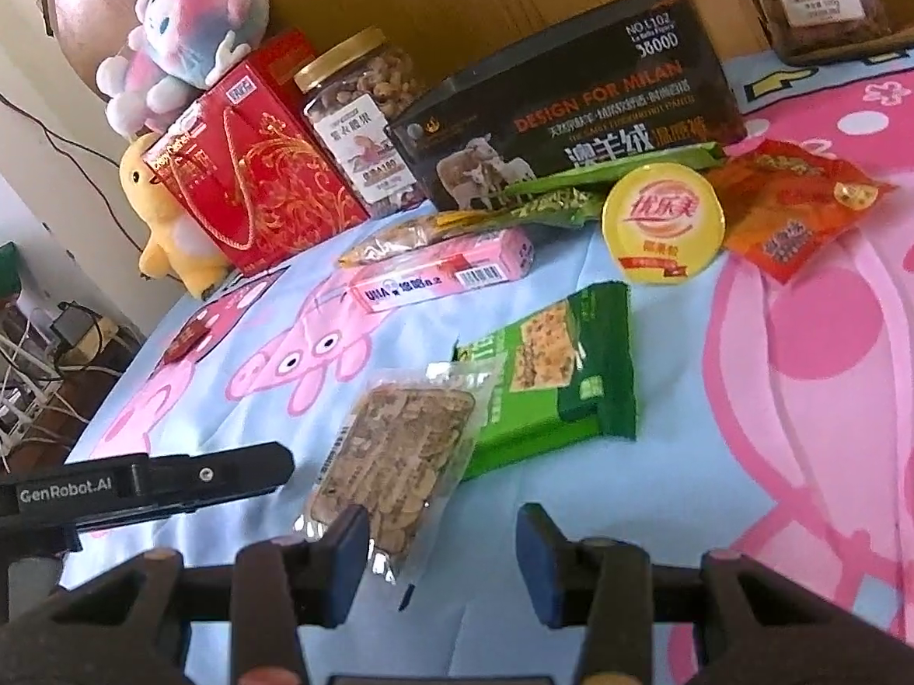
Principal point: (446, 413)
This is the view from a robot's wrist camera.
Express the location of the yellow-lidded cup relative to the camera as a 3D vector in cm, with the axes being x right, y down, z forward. (8.5, -5.9, 20.2)
